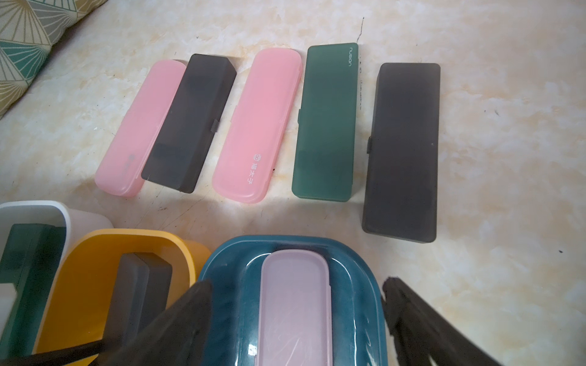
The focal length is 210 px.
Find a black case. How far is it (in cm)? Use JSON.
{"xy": [175, 159], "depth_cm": 29.3}
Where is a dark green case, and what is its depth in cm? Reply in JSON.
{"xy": [324, 154], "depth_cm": 25.3}
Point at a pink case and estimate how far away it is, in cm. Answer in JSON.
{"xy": [243, 173], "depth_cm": 27.2}
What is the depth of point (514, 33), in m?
0.27
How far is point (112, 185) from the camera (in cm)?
31.3
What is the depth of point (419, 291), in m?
0.22
